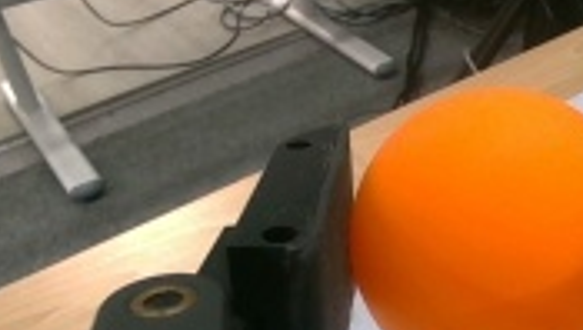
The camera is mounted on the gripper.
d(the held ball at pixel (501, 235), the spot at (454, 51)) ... 2.05 m
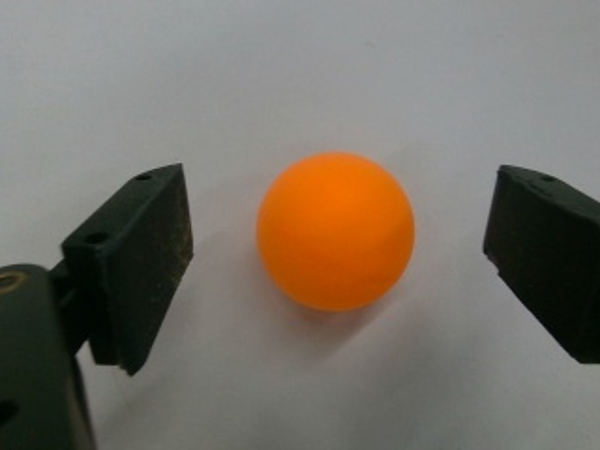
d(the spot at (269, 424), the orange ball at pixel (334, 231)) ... 0.05 m
